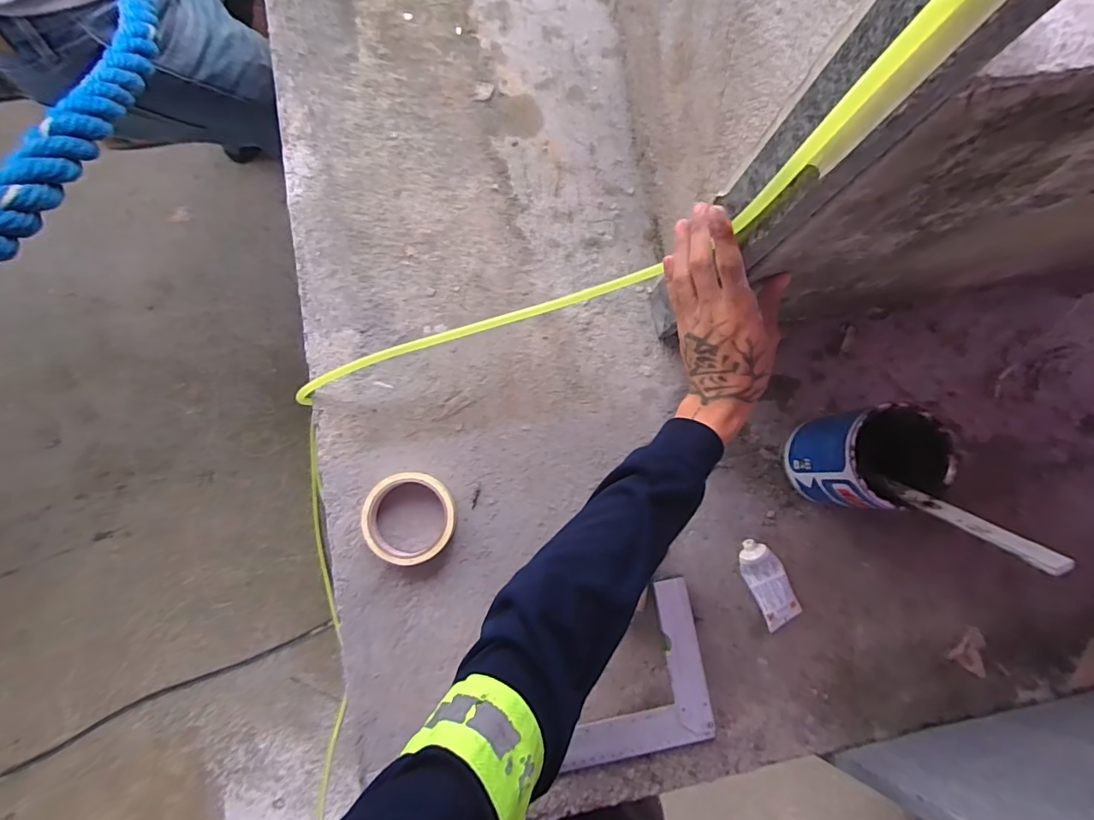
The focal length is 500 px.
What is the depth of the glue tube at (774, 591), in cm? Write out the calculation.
Edges: (746, 539), (788, 622)
Physical span ≈ 10.2 cm
Apparent span = √((788 - 746)² + (622 - 539)²) = 93 px
Depth = focal length · physical span / apparent span = 500 · 10.2 / 93 = 54.8 cm
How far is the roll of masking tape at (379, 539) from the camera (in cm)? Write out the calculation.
Edges: (360, 519), (456, 519)
Physical span ≈ 10.1 cm
Apparent span = 456 - 360 = 96 px
Depth = focal length · physical span / apparent span = 500 · 10.1 / 96 = 52.6 cm
